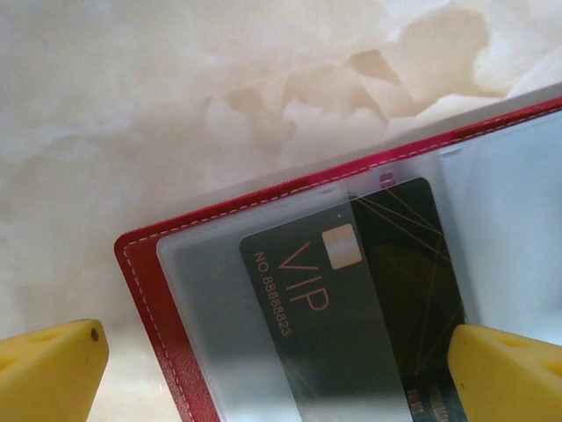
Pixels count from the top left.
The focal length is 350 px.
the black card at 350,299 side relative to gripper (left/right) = right
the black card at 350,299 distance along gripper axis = 0.007m
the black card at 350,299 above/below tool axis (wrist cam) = up 0.009m
